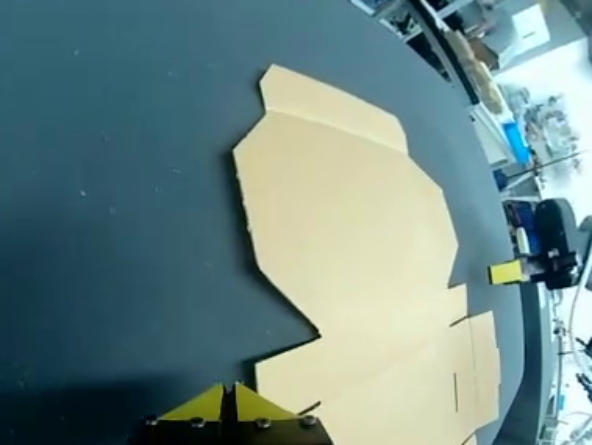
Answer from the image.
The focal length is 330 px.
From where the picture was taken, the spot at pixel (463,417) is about eleven inches away.
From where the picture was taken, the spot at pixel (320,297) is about seven inches away.
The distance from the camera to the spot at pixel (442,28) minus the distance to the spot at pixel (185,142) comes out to forty-four inches.
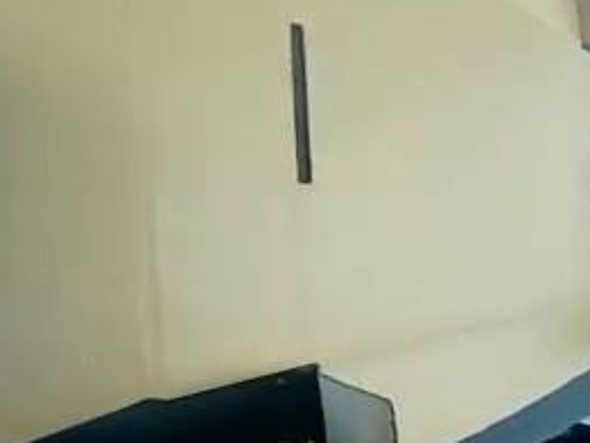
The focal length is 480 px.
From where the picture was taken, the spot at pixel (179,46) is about four inches away.
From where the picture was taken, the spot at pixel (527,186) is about seven inches away.
